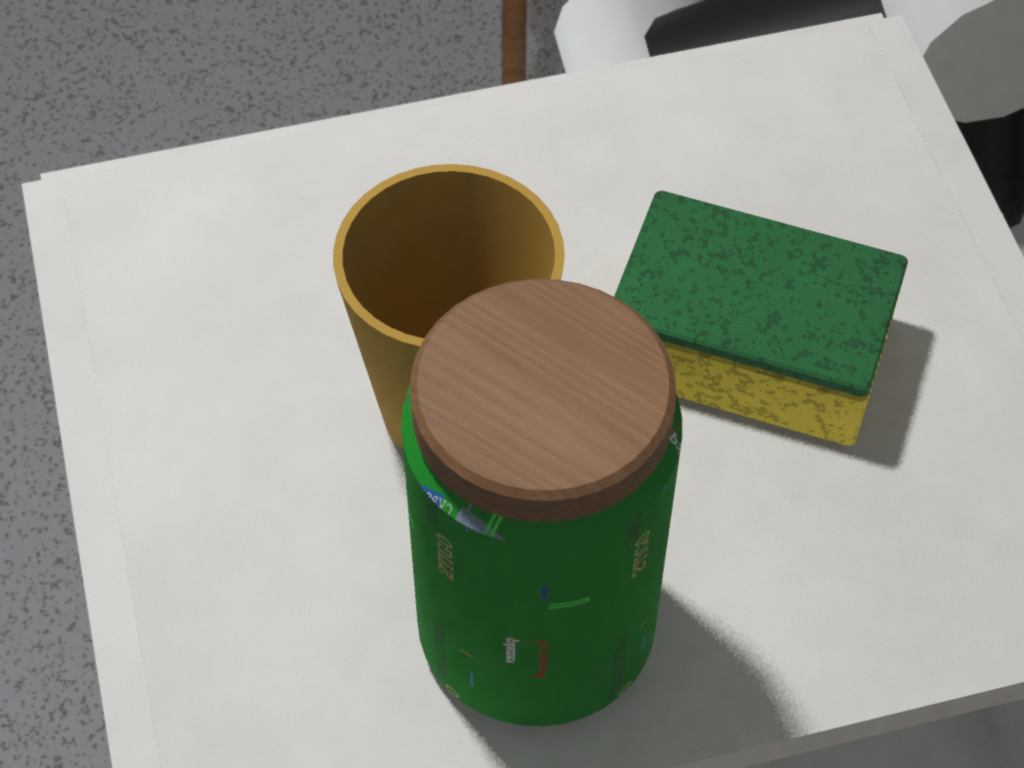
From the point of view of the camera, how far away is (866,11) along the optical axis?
1034mm

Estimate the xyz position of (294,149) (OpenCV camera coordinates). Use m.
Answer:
(-0.083, -0.089, 0.753)

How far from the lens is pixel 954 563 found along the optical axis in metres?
0.654

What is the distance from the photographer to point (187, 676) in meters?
0.631

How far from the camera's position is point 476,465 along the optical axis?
50.9 centimetres

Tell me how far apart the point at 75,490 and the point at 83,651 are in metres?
1.447

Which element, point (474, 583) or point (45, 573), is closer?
point (474, 583)

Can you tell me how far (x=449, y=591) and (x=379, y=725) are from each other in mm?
81

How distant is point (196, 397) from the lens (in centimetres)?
69.0

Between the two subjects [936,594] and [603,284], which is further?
[603,284]

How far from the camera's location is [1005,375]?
69.6 cm

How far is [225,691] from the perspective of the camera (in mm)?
628

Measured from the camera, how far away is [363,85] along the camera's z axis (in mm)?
2501

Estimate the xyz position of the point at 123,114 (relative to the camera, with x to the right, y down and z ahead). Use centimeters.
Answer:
(-48.7, -33.8, 247.3)

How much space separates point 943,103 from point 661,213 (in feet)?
0.484

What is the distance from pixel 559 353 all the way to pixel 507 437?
3.0 centimetres

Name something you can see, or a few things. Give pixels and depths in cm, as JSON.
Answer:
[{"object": "sponge", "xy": [764, 313], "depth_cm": 66.4}]
